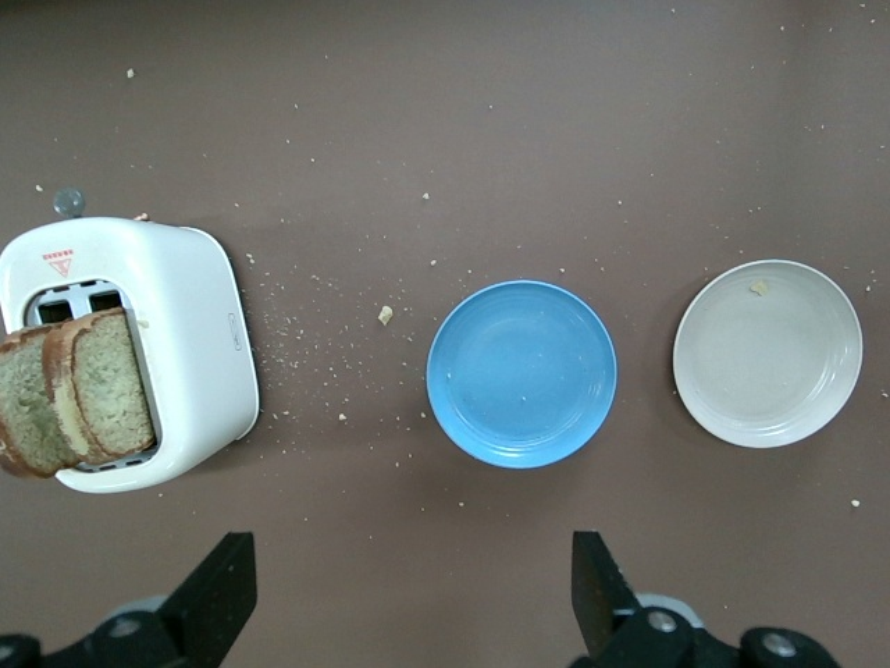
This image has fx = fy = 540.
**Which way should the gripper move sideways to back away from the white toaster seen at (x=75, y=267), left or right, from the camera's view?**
Right

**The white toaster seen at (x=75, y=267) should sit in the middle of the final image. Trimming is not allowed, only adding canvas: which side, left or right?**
Left

